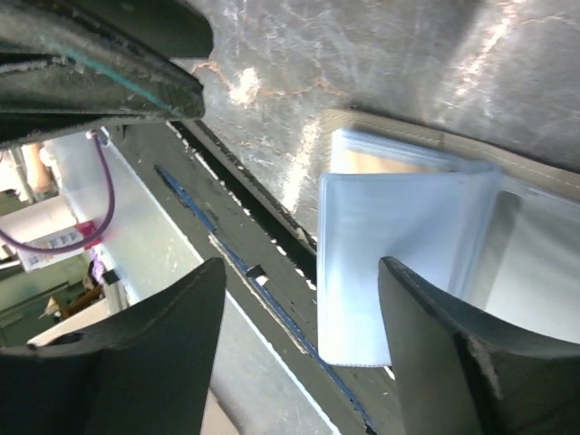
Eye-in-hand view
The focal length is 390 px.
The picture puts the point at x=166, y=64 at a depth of 10.6 centimetres.
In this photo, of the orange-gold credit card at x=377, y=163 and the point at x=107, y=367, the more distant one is the orange-gold credit card at x=377, y=163.
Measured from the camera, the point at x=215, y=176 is 31.4 centimetres away.
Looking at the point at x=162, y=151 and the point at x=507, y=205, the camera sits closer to the point at x=507, y=205.
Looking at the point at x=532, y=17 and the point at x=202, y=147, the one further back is the point at x=202, y=147.
